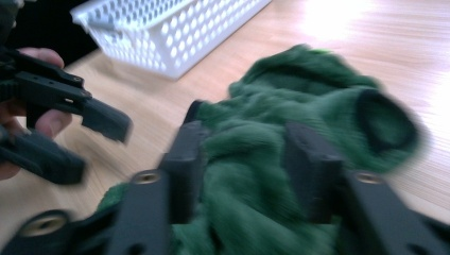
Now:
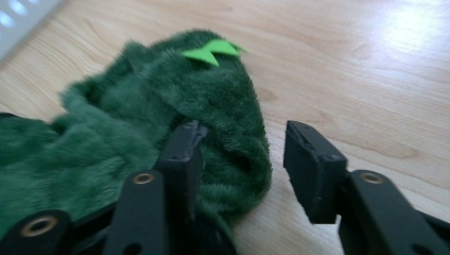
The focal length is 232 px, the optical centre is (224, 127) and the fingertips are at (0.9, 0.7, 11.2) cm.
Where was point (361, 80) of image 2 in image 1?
[447, 83]
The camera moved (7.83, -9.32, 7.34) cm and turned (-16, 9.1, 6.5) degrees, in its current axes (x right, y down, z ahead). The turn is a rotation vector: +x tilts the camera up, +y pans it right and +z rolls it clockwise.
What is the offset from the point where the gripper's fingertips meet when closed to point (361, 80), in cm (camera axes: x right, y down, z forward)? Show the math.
In image 1: (447, 83)
Lens distortion: small
Without the rotation = (447, 83) rotated by (16, -9.1, -6.5) degrees = (394, -2)
Disparity in y = -2 - 80 = -82 px
Pixels from centre = -2 - 127 = -129 px
Depth = (focal length * move down - pixels from centre * move ahead) / disparity = (232 * (-9.32) - (-129) * 7.34) / (-82) = (-2162.24 - (-946.86)) / (-82) = -1215.38 / (-82) = 14.8 cm
Right of the camera = (x - centre x) * depth / focal length = (361 - 224) * 14.8 / 232 = 8.7 cm
Down from the camera = (y - centre y) * depth / focal length = (80 - 127) * 14.8 / 232 = -3.0 cm
From the fingertips = (right, down, depth) - fingertips = (8.7, -3.0, 14.8) - (0.9, 0.7, 11.2) = (7.8, -3.7, 3.6) cm
Would closing now pinch that exact spot? no
